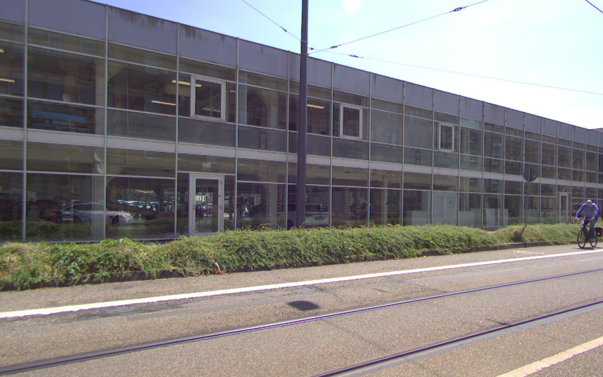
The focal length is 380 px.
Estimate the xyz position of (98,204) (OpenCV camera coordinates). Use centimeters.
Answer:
(-668, 50, 1202)

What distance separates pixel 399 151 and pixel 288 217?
6.36 meters

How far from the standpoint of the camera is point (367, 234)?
35.8 ft

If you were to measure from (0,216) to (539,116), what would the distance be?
31.9m

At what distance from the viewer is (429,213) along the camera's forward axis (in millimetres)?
19677

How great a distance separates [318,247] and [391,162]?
9.72m

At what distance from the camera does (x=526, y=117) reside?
2510 centimetres

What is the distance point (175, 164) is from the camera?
1350 cm

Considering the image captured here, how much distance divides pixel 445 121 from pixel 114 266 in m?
18.2

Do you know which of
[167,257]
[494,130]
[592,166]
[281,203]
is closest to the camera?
[167,257]

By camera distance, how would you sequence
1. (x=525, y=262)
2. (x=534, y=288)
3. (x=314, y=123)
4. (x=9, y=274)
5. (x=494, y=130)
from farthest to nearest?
1. (x=494, y=130)
2. (x=314, y=123)
3. (x=525, y=262)
4. (x=534, y=288)
5. (x=9, y=274)

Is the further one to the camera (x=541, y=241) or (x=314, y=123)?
(x=314, y=123)

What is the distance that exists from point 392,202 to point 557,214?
57.0ft

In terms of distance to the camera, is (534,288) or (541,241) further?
(541,241)

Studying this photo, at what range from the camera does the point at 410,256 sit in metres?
10.8

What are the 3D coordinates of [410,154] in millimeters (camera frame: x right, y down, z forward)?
(5355, -1590, 19048)

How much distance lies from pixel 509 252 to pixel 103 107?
43.6 ft

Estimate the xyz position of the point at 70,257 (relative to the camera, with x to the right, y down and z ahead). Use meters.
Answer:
(-4.30, 1.22, 6.74)

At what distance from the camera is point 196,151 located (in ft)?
41.8

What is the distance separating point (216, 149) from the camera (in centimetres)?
1319

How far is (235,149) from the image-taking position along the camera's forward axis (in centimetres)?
1362

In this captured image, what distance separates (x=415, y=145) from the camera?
19015 millimetres

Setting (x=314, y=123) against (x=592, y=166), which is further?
(x=592, y=166)
